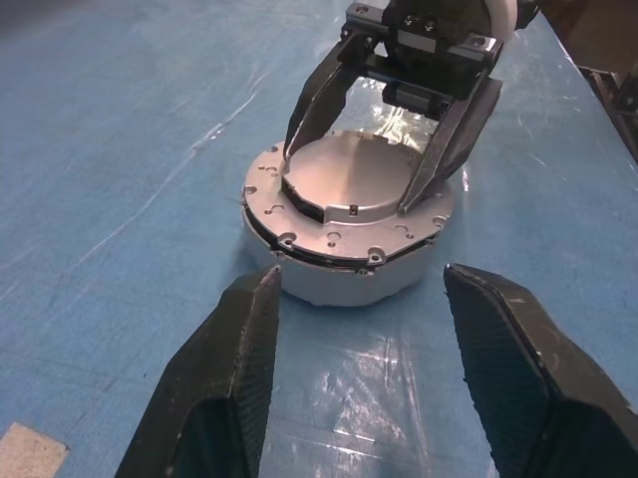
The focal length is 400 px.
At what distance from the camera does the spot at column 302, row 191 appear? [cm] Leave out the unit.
16.6
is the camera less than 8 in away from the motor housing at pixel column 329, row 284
Yes.
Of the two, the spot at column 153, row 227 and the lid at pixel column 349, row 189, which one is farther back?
spot at column 153, row 227
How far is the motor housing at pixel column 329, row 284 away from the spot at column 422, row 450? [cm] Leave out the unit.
6.8
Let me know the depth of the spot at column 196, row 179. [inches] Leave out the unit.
9.0
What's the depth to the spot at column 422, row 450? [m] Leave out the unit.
0.134
